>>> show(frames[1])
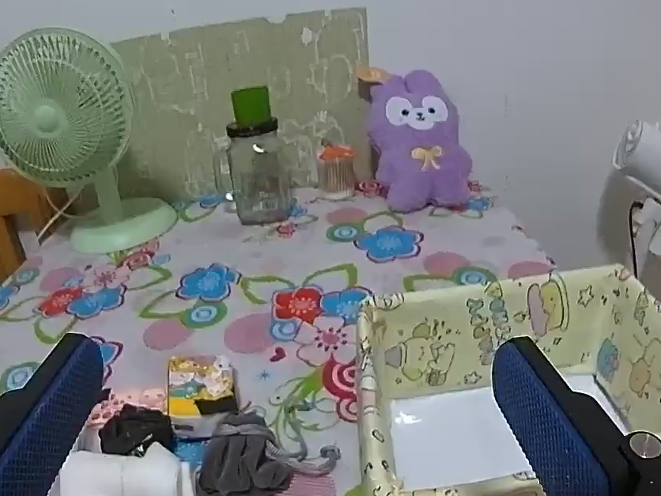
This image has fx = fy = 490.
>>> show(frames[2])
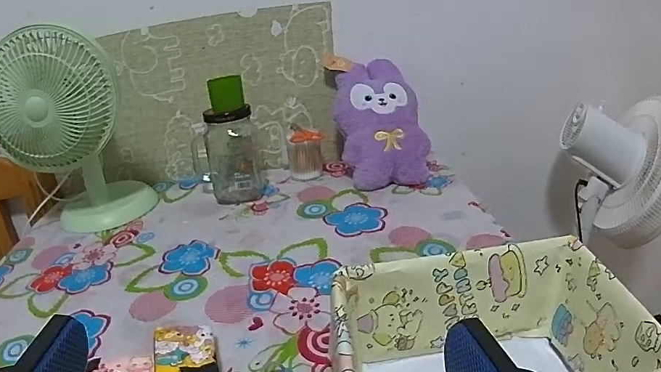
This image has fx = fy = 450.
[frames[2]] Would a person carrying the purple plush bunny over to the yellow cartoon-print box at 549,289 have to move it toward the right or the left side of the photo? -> right
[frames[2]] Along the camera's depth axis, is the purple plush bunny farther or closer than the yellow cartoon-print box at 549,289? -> farther
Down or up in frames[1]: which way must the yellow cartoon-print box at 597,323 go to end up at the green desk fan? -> up
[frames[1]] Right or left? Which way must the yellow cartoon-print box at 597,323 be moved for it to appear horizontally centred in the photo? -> left
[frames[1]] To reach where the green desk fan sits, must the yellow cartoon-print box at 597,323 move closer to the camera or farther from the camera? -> farther
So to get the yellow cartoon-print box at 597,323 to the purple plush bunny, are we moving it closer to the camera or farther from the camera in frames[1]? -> farther
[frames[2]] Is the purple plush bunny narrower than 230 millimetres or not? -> yes
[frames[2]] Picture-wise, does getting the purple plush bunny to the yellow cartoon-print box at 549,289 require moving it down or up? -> down
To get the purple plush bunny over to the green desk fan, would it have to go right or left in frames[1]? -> left
